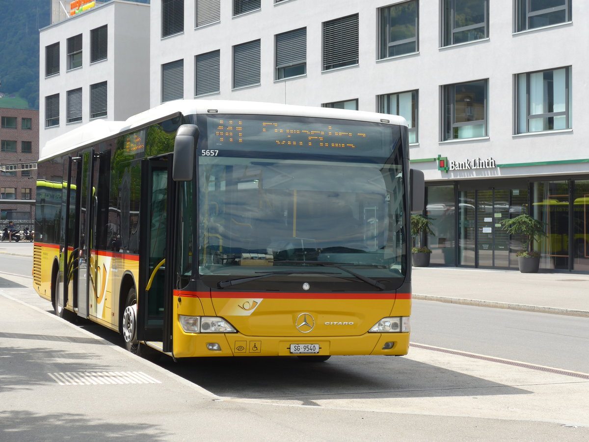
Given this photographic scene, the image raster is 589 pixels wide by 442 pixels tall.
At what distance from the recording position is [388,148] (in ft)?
29.7

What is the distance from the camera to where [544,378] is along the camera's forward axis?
952 centimetres

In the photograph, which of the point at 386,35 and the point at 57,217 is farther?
the point at 386,35

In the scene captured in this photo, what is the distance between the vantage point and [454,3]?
32.3 m

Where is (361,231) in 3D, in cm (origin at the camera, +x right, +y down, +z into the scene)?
(68, 10, 874)

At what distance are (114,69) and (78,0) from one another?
30.3ft

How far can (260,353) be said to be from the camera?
838 centimetres

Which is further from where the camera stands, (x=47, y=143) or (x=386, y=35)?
(x=386, y=35)

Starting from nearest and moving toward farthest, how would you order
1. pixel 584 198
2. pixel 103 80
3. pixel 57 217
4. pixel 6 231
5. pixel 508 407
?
pixel 508 407 < pixel 57 217 < pixel 584 198 < pixel 103 80 < pixel 6 231

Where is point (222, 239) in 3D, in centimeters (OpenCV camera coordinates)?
(-70, 18, 838)

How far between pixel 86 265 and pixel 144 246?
3251 millimetres

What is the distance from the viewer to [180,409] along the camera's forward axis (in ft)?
22.1

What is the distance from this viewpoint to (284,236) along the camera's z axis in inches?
336

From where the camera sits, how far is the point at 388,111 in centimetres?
3472

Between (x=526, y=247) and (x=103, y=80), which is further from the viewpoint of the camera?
(x=103, y=80)

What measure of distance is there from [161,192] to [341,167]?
2015 millimetres

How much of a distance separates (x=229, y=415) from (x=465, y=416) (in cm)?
202

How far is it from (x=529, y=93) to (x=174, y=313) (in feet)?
77.8

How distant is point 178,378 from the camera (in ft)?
26.3

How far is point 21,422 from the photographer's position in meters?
6.32

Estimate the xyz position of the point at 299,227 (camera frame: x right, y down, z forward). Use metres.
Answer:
(0.05, 0.06, 8.56)

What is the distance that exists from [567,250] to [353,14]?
13.6m

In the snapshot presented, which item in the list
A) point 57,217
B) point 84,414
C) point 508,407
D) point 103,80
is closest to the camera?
point 84,414
